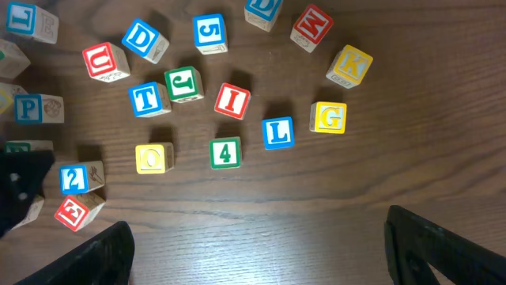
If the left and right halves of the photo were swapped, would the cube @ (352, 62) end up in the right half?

No.

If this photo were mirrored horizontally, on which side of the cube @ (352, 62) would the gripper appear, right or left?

Right.

